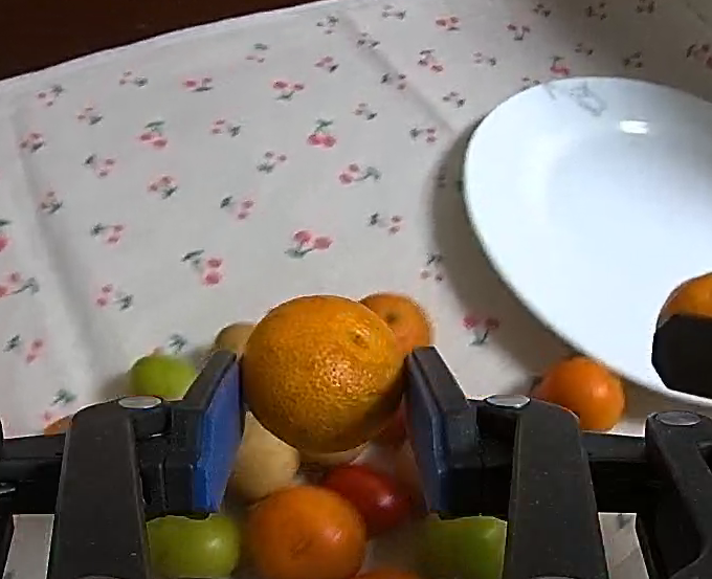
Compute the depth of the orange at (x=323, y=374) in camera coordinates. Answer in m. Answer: Depth: 0.141 meters.
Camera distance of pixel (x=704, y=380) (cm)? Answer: I'd estimate 16.7 centimeters.
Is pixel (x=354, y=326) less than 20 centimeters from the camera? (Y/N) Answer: Y
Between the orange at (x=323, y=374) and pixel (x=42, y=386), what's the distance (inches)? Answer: approx 6.2 inches
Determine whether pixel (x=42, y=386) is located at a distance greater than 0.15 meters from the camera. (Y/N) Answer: Y
